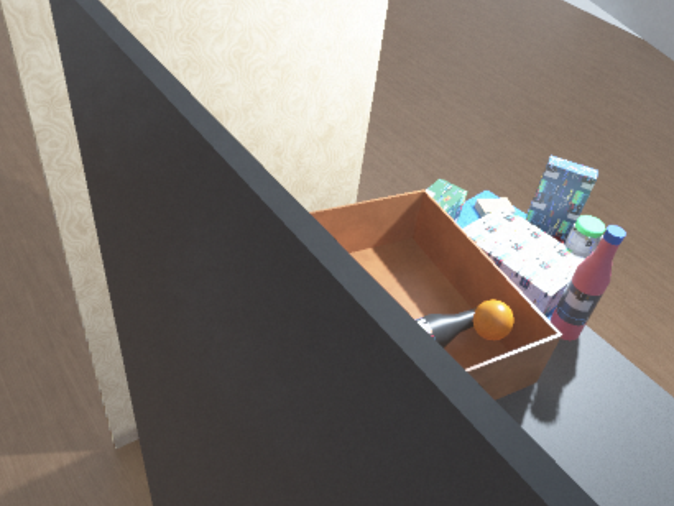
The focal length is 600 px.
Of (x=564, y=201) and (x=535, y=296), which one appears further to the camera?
(x=564, y=201)

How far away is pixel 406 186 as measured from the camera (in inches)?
111.52

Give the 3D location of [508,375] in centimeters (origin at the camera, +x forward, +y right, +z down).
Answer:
(88.4, 26.4, 18.7)

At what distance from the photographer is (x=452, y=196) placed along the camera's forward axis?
121.5cm

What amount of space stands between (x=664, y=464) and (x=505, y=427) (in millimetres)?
761

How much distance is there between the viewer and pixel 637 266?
255.9 centimetres

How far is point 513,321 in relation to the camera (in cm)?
97.3

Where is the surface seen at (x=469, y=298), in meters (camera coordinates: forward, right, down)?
(1.075, 0.245, 0.083)

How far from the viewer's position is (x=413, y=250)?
1182mm

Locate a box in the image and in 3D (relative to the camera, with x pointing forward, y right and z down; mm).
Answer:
(561, 196), at (1179, 458, -116)

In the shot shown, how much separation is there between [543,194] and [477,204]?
0.164 m

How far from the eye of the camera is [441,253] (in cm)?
112.8

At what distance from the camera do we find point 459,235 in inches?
41.83

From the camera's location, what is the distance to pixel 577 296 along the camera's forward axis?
97.9 centimetres

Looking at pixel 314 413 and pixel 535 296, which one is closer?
pixel 314 413

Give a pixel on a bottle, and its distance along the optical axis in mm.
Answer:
(587, 286), 959 mm

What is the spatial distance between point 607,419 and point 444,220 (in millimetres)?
443

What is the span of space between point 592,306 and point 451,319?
25.4cm

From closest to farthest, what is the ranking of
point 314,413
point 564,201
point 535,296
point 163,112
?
point 314,413
point 163,112
point 535,296
point 564,201
